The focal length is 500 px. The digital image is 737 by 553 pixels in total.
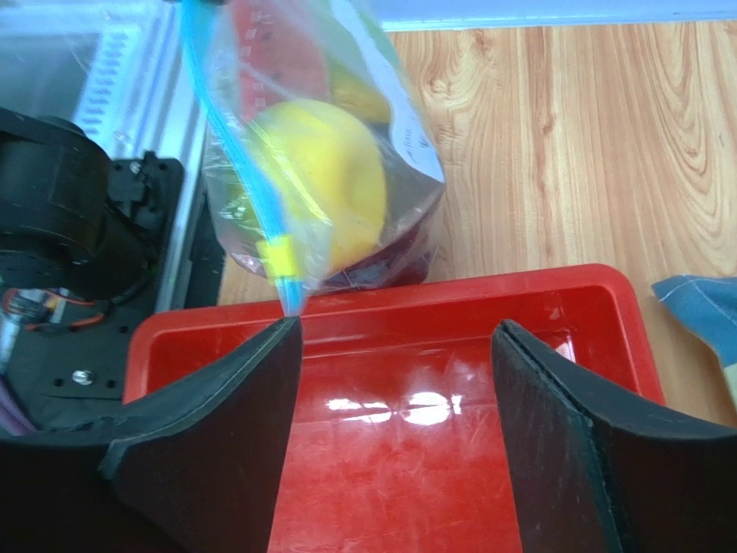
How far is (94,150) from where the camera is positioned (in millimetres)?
302

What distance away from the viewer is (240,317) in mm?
295

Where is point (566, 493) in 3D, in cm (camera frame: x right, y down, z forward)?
(3.2, 3.5, 7.8)

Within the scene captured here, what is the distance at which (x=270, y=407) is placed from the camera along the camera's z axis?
11.5 cm

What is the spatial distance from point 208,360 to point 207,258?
4.53 inches

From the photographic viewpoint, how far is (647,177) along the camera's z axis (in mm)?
375

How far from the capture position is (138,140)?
451mm

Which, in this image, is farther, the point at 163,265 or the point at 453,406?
the point at 163,265

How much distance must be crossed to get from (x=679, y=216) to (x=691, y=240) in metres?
0.02

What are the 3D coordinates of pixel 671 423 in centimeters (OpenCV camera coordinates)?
(4.5, 2.2, 7.1)

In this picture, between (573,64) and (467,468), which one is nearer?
(467,468)

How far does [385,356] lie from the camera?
1.153 ft

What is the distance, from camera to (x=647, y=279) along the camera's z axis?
0.35 meters

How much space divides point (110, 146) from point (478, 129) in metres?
0.33

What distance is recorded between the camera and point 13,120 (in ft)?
0.90

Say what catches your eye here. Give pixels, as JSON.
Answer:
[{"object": "food", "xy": [332, 190]}]

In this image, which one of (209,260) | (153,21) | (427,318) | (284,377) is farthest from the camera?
(153,21)

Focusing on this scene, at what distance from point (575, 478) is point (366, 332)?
251 millimetres
